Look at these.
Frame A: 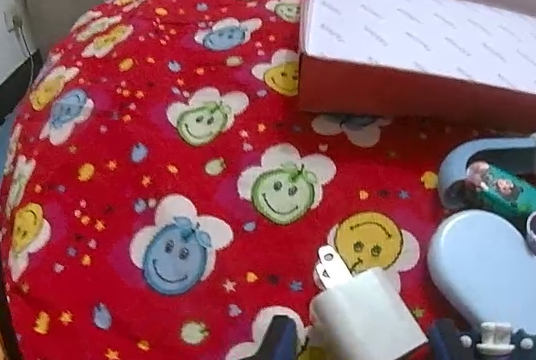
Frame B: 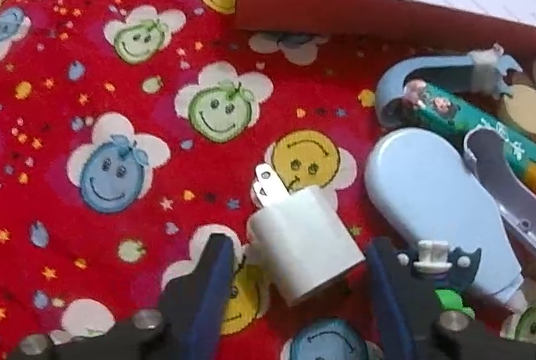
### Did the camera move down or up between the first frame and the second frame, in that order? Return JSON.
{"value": "down"}

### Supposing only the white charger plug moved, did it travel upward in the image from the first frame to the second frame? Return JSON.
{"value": "yes"}

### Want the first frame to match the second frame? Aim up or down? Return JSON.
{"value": "down"}

